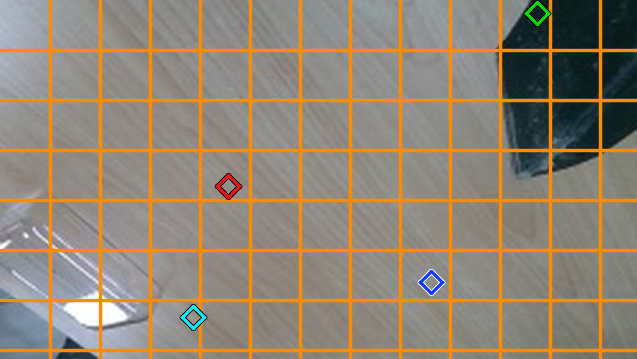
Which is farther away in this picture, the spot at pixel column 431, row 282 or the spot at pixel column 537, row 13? The spot at pixel column 431, row 282.
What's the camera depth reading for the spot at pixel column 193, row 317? About 0.459 m.
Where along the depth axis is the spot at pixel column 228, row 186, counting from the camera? About 0.330 m.
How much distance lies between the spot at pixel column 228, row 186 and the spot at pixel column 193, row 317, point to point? About 0.179 m.
